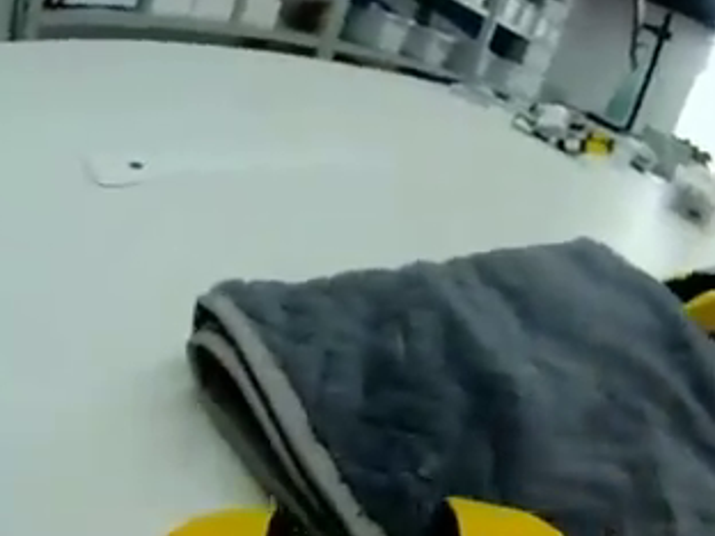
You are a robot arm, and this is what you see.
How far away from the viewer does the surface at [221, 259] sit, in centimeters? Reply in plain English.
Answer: Along the camera's viewing axis, the surface at [221, 259] is 22.3 cm out.
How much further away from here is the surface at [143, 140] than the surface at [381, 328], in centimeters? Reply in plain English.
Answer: The distance from the camera to the surface at [143, 140] exceeds that to the surface at [381, 328] by 16.6 cm.
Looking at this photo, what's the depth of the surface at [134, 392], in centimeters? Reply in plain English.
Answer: Along the camera's viewing axis, the surface at [134, 392] is 14.1 cm out.
